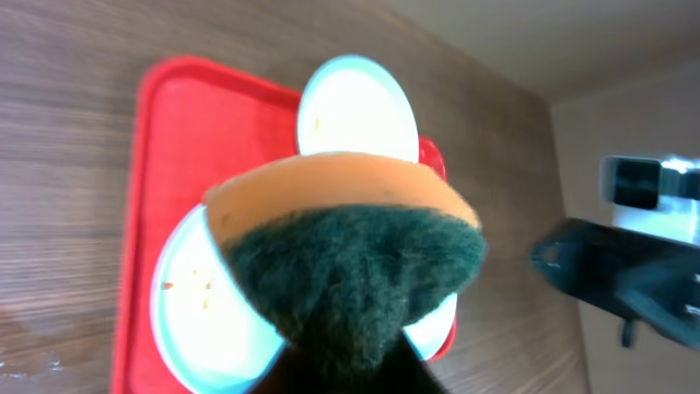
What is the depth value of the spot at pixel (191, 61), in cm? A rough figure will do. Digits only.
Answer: 30
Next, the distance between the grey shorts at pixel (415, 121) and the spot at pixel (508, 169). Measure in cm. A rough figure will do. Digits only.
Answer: Not in this picture
